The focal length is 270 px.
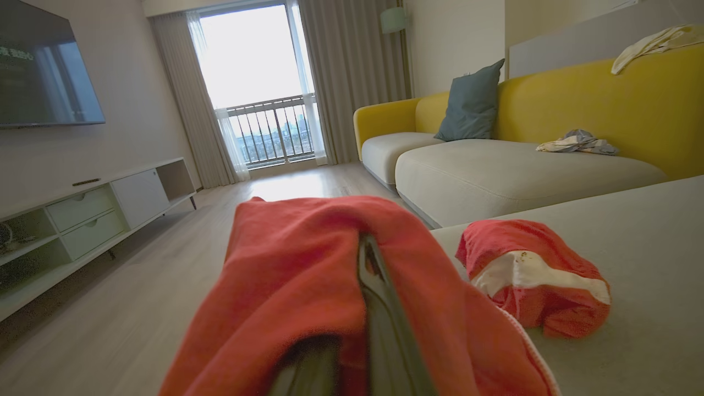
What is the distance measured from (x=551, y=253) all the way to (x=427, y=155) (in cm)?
116.8

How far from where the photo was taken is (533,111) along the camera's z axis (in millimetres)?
1286

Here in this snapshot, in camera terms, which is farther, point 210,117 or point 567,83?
point 210,117

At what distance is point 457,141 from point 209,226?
5.920 ft

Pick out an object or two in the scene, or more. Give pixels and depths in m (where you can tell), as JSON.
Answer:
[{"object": "yellow sofa", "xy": [605, 104], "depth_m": 0.953}, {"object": "held garment", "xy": [286, 275]}]

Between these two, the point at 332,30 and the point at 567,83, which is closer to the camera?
the point at 567,83

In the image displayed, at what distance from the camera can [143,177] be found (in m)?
1.83

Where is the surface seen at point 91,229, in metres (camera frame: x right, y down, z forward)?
(-1.352, 0.159, 1.380)

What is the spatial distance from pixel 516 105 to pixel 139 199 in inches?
90.99

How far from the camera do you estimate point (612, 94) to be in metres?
0.92

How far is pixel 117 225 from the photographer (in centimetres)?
156.9

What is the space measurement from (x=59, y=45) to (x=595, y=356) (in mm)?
2740

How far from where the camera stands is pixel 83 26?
194.7 centimetres

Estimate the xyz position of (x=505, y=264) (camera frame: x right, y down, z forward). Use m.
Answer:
(0.154, 0.067, 0.273)

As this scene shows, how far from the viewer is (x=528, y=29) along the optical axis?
1829 mm

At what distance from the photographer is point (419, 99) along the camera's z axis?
2.77m

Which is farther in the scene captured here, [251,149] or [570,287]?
[251,149]

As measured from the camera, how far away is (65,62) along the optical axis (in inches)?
65.16
